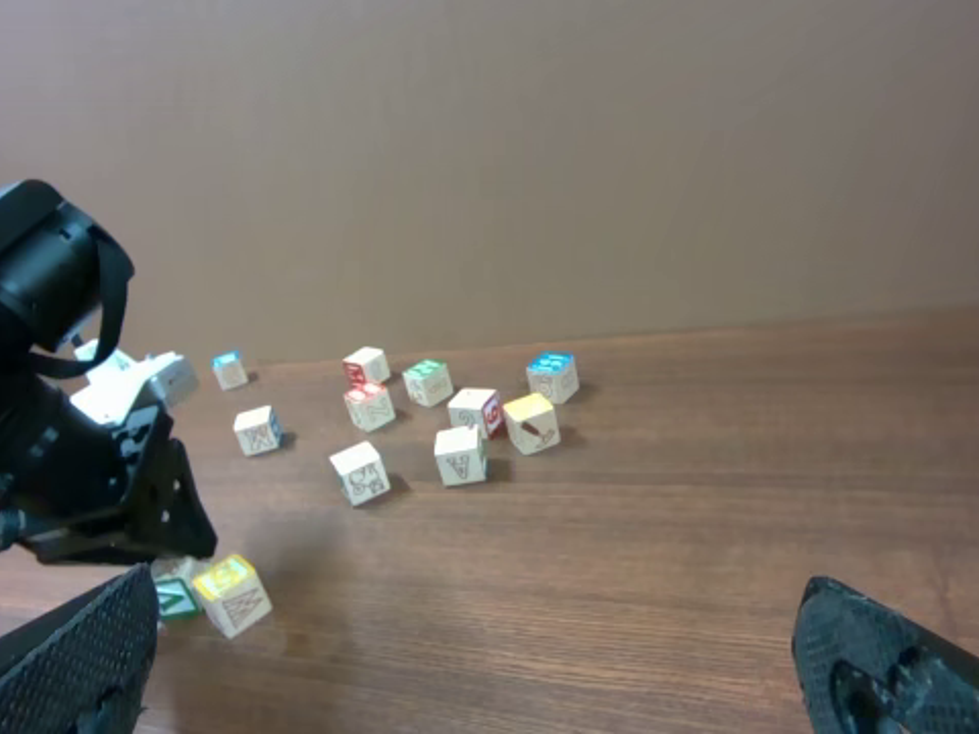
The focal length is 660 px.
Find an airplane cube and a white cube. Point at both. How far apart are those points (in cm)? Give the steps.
Airplane cube: at (476, 404), depth: about 50.1 cm
White cube: at (357, 465), depth: about 45.6 cm
Gap across the image: about 9.1 cm
Depth gap = 50.1 - 45.6 = 4.5 cm
Straight-line distance = sqrt(gap across the image^2 + depth gap^2) = sqrt(9.1^2 + 4.5^2) = 10.2 cm
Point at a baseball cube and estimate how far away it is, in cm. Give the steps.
Position in the image: (227, 584)
Edge pixels: (212, 565), (251, 622)
Apparent span = sqrt((251 - 212)^2 + (622 - 565)^2) = 69 px
Actual span: about 4.0 cm
Distance from the camera = focal length * actual span / apparent span = 660 * 4.0 / 69 = 38.3 cm
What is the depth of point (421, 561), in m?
0.395
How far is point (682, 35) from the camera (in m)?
0.498
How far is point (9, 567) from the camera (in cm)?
49.2
